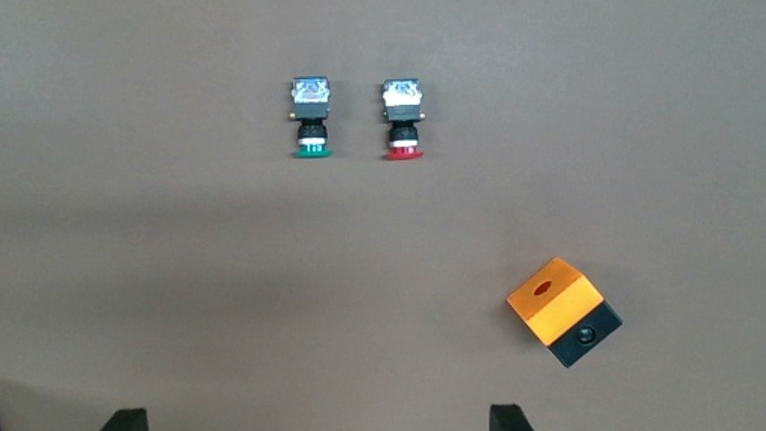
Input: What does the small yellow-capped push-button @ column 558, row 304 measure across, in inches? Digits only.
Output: 3.6
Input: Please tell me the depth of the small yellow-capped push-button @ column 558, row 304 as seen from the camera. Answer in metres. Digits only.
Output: 0.549
